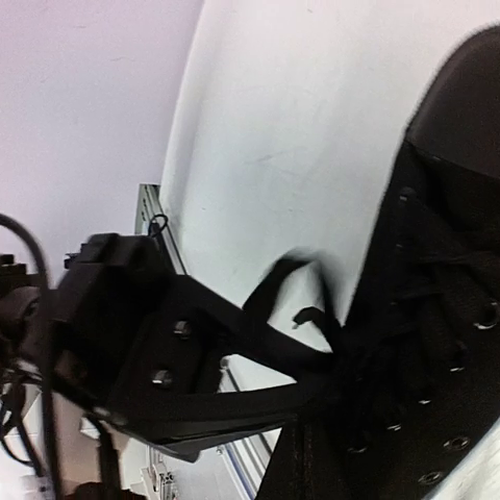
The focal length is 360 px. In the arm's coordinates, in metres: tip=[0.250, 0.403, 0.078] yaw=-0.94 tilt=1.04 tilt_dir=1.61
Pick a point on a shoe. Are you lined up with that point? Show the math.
Shoe: at (494, 240)
Where the gripper would land if lowered vertically: (381, 406)
Gap right in the picture ~ 0.037 m
Gap up in the picture ~ 0.054 m
Picture right, in the arm's axes = (cos(yaw), sin(yaw)) = (cos(-0.94), sin(-0.94)) = (0.590, -0.808)
Picture up, in the arm's axes = (-sin(yaw), cos(yaw)) = (0.808, 0.590)
Move = gap right * picture right + gap up * picture up = 0.037 * (0.590, -0.808) + 0.054 * (0.808, 0.590) = (0.065, 0.002) m
Target = tip + move = (0.250, 0.403) + (0.065, 0.002) = (0.315, 0.405) m
Distance to move = sqrt(0.065**2 + 0.002**2) = 0.065 m
Lined up (within 0.02 m)? 0.065 >= 0.02, so no
